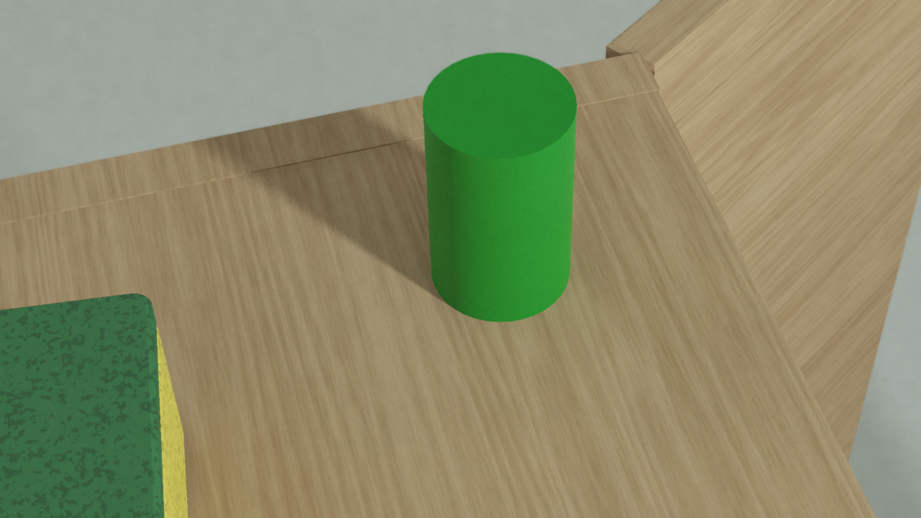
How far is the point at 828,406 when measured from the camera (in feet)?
2.16

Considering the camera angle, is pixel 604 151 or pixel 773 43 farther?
pixel 773 43

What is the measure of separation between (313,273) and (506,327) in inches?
1.65

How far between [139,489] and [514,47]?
197.6cm

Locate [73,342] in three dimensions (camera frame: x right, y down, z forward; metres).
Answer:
(-0.065, 0.014, 0.285)

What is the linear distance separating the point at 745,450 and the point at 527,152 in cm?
7.0

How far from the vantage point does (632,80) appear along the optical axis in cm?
38.3

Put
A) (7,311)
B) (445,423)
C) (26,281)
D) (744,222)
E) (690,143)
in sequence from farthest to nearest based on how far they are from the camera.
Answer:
1. (744,222)
2. (690,143)
3. (26,281)
4. (445,423)
5. (7,311)

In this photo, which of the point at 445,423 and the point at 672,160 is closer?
the point at 445,423

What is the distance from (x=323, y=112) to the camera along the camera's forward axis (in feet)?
7.01

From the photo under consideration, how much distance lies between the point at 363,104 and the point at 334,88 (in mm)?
49

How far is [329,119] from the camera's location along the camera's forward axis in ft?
1.24

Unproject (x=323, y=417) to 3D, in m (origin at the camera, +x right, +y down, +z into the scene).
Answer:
(-0.026, 0.030, 0.323)

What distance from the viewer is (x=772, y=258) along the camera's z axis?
517 mm

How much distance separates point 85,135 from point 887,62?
67.69 inches

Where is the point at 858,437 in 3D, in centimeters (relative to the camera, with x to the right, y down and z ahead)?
(42.0, 18.8, 179.1)

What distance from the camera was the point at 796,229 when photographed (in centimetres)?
52.1

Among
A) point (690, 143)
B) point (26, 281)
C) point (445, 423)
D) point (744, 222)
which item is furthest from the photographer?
point (744, 222)

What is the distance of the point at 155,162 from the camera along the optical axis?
0.37m

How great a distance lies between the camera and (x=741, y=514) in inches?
12.06

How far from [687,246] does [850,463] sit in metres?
1.48

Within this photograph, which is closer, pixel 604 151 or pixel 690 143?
pixel 604 151

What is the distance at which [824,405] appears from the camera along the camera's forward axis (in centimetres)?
65.3
